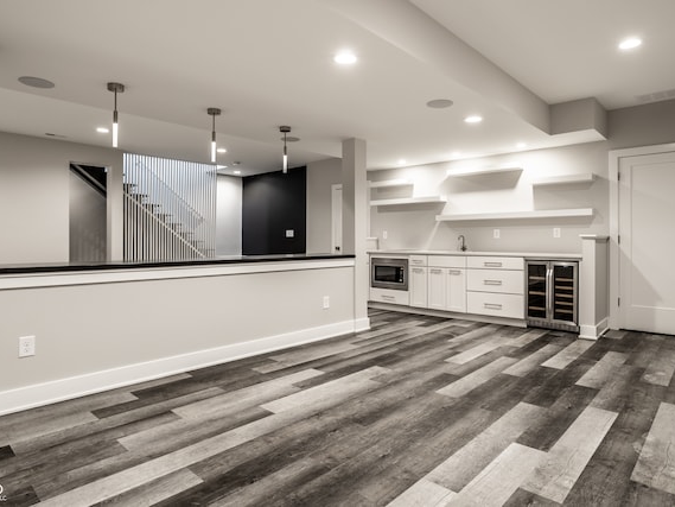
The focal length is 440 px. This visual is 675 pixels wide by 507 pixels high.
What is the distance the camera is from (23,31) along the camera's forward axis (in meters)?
2.50

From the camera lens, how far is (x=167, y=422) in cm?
253

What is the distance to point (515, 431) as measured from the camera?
2.34 m

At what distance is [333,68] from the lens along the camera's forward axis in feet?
9.87

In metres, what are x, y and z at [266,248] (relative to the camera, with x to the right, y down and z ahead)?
(-1.46, -0.10, 9.06)

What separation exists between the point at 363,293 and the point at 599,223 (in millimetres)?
2891

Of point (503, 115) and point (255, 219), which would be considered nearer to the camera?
point (503, 115)

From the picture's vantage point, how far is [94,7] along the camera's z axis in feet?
7.37

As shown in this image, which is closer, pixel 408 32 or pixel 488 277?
pixel 408 32

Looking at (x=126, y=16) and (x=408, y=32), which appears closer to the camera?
(x=126, y=16)

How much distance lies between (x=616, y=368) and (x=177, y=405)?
333 centimetres

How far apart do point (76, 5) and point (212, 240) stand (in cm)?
620

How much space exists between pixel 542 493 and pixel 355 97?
3012 millimetres

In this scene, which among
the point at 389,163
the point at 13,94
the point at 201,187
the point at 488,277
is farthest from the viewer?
the point at 201,187

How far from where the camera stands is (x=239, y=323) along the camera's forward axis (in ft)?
12.8

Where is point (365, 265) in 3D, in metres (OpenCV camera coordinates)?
(0.34, 0.14, 5.19)

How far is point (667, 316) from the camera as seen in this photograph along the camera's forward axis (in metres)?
4.64

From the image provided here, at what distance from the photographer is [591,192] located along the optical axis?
16.7 feet

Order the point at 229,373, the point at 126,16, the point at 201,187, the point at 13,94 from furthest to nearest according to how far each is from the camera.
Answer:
the point at 201,187 → the point at 13,94 → the point at 229,373 → the point at 126,16

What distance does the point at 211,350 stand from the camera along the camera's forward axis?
12.2ft

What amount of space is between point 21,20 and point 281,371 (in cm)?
274

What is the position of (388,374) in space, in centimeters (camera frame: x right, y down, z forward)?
(40, 94, 338)

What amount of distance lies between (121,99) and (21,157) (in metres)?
3.30
